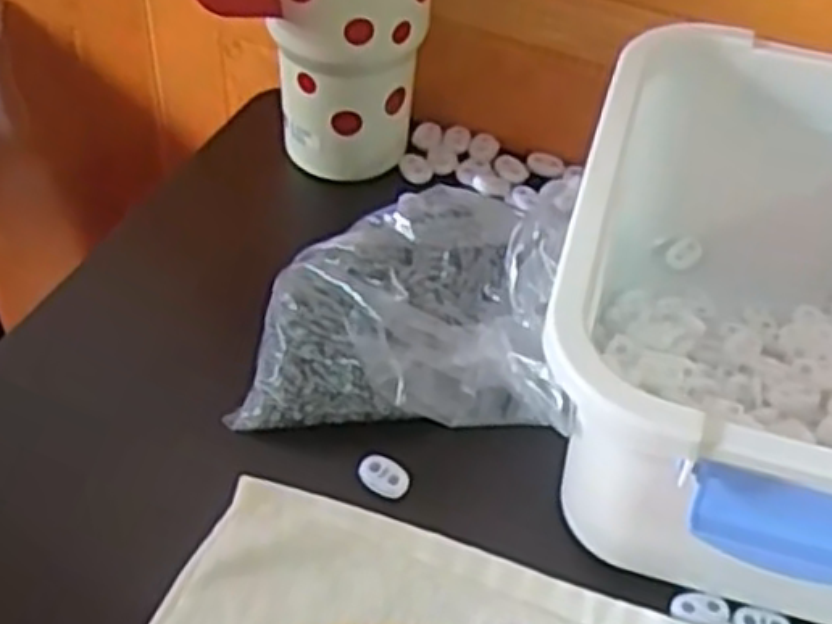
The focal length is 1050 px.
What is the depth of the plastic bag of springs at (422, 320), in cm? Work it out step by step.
Endpoints: (225, 421), (570, 421)
Actual size ≈ 15.2 cm
Apparent size = 570 − 225 = 345 px
Distance = focal length × actual size ÷ apparent size = 1050 × 15.2 ÷ 345 = 46.3 cm
